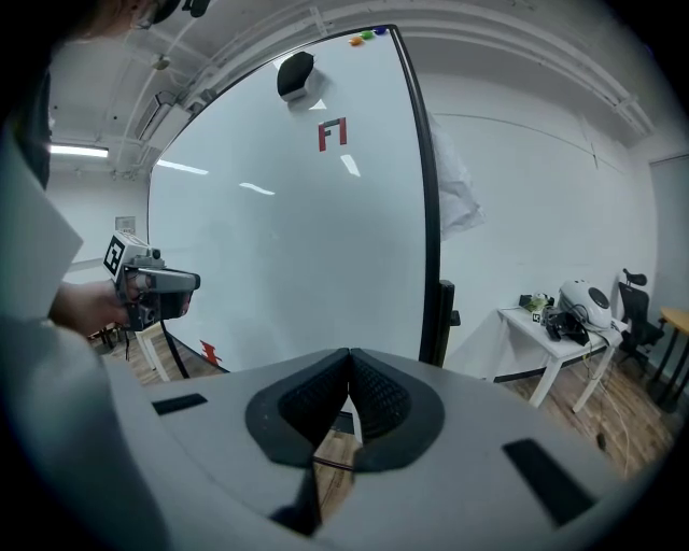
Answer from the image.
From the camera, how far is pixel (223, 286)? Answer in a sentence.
From the look of it, pixel (223, 286) is 34.5 cm from the camera.

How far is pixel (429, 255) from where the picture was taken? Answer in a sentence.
From the viewpoint of this photo, pixel (429, 255) is 21.3 cm away.

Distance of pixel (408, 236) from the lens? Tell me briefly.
From the lens, pixel (408, 236) is about 22.0 cm away.

